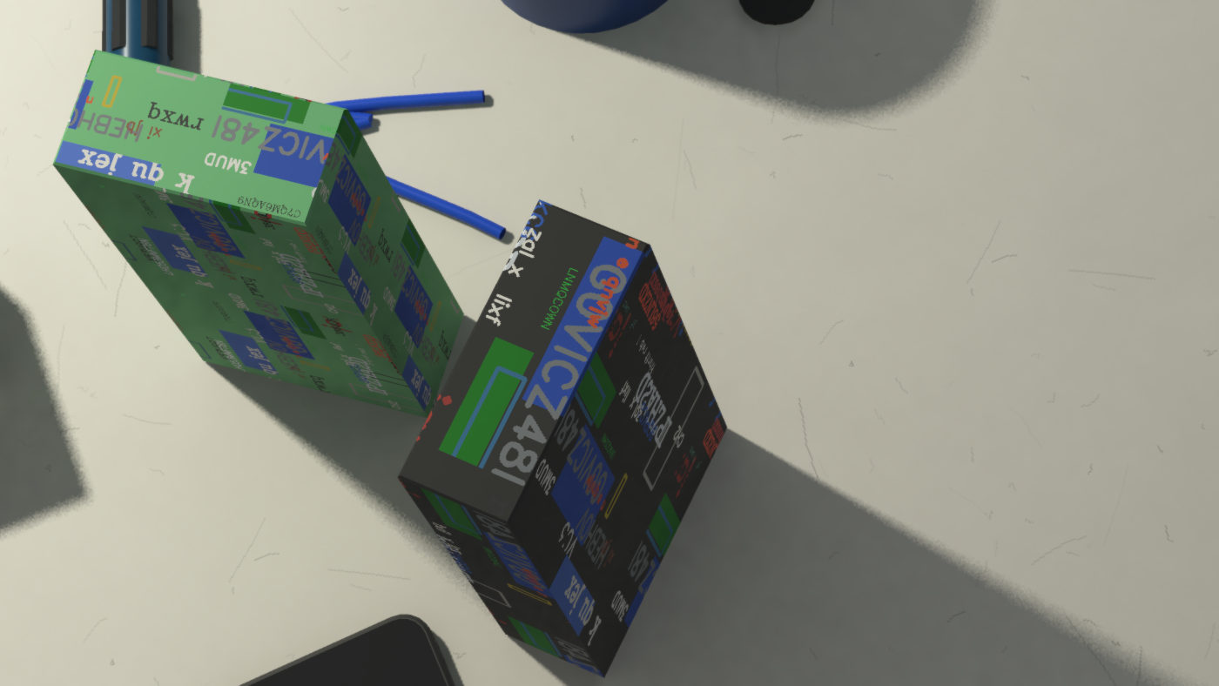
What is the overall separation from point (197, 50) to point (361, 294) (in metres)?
0.193

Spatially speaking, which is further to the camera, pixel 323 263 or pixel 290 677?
pixel 290 677

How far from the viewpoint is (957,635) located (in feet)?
4.257

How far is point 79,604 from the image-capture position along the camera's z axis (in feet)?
4.423

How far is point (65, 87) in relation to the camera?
1412 millimetres

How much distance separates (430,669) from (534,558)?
136 millimetres

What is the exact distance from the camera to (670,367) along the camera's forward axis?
1.243m

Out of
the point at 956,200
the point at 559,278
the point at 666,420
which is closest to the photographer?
the point at 559,278

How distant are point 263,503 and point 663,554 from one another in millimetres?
136

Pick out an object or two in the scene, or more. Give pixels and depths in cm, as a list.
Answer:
- box (568, 439): 117.4 cm

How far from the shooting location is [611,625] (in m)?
1.294

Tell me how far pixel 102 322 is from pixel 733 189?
0.715ft

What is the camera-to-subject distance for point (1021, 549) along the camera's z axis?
51.31 inches

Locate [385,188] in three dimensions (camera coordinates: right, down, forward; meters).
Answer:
(-0.068, -0.047, 1.247)

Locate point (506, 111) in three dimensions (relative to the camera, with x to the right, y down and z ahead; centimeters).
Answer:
(-3.5, -7.8, 138.3)

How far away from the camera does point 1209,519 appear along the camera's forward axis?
129.7 centimetres

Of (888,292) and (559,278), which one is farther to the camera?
(888,292)

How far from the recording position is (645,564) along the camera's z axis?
1.304 meters
